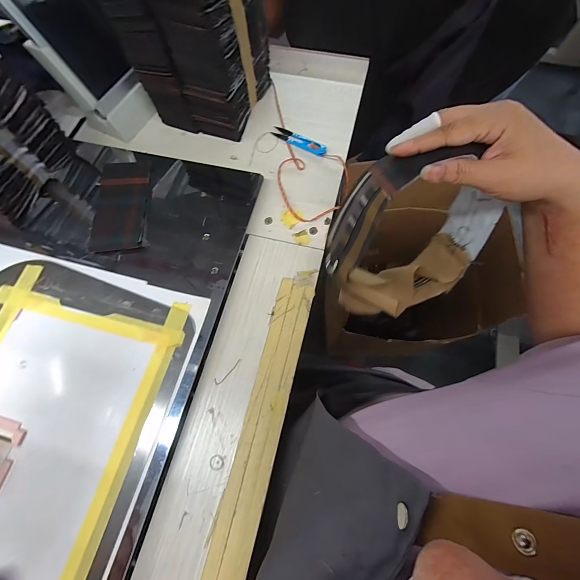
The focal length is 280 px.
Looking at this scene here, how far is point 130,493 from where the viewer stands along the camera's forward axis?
0.954 feet

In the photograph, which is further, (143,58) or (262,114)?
(262,114)

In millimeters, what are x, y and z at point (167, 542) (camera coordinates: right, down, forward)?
(-126, 260, 292)

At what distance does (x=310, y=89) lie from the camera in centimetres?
50.5

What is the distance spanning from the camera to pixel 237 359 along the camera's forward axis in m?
0.356

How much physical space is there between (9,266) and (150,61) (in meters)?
0.334

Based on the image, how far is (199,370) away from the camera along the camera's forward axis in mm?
338

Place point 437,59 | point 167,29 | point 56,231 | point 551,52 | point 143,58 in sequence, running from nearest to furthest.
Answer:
point 167,29 → point 143,58 → point 56,231 → point 437,59 → point 551,52

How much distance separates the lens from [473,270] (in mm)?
752

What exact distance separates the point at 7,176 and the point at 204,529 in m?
0.484

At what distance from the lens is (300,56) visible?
20.41 inches

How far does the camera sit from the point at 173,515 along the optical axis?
30.1 cm

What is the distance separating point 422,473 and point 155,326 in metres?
0.309

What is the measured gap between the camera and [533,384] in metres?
0.217

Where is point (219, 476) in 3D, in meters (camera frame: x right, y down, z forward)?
(-0.078, 0.206, 0.314)

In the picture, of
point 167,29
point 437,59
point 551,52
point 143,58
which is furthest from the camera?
point 551,52

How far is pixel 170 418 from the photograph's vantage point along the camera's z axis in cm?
31.7

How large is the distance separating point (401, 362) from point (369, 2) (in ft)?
3.243

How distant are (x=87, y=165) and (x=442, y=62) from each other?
2.415ft

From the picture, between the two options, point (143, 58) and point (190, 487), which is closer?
point (190, 487)

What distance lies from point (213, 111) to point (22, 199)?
293 mm

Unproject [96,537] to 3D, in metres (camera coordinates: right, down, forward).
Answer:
(-0.189, 0.242, 0.277)

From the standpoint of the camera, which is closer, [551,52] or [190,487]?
[190,487]
